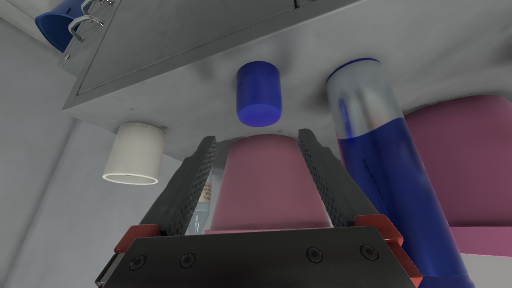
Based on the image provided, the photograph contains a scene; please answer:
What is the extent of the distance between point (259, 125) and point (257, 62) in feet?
0.236

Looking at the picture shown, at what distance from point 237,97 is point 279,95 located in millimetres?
47

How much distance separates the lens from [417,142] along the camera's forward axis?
285mm

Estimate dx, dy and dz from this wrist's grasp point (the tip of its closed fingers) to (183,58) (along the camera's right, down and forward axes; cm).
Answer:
(-8.8, -9.9, 4.9)

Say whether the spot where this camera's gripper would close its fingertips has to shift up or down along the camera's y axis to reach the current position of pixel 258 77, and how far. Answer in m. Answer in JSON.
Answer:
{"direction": "up", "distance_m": 0.069}

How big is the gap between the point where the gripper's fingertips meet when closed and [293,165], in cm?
19.0

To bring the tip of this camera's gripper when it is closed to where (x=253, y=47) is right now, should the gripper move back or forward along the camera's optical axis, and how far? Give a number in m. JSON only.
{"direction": "forward", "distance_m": 0.023}

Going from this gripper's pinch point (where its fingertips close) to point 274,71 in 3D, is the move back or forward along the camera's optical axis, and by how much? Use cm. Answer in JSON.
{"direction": "forward", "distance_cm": 4.1}

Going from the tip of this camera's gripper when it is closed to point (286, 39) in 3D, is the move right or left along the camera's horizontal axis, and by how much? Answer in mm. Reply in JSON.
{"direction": "right", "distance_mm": 30}

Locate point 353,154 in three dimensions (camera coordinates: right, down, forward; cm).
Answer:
(9.6, 1.0, 17.8)

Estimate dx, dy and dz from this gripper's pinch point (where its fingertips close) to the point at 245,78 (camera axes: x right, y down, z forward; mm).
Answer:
(-13, -70, 34)

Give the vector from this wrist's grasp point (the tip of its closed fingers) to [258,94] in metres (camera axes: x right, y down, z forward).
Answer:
(0.002, -0.048, 0.021)

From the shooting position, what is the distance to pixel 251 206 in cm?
29.2

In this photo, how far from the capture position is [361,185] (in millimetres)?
166

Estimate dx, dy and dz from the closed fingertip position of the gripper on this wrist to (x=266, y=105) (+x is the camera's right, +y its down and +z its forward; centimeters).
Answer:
(1.0, -3.7, 2.1)

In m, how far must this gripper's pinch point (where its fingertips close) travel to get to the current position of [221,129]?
0.198

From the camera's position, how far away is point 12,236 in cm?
91.3

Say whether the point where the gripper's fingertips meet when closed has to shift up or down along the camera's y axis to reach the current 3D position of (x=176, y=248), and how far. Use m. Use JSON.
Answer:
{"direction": "down", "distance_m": 0.036}

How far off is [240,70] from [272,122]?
72 mm

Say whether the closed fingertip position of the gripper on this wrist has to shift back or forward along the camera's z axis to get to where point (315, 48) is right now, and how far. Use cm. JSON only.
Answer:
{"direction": "forward", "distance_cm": 2.6}
